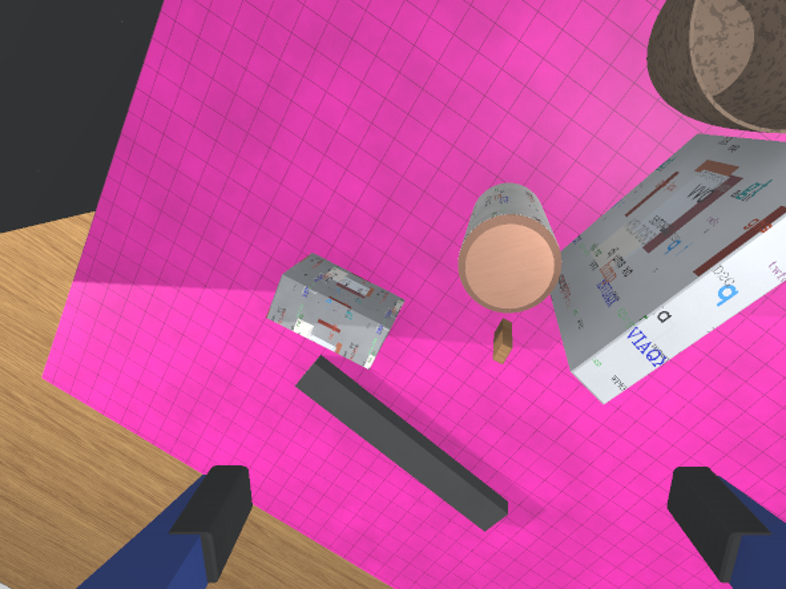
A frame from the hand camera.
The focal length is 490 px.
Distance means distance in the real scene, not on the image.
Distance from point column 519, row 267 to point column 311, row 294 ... 6.5 in
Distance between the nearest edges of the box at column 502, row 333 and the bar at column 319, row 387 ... 4.8 in
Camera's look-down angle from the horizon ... 67°
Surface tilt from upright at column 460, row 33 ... 90°
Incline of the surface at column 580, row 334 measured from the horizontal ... 90°
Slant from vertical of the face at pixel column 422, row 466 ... 90°
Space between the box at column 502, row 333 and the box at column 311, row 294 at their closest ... 3.1 in
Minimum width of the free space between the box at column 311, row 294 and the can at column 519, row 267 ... 3.1 in
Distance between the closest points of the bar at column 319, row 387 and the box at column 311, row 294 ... 1.9 in
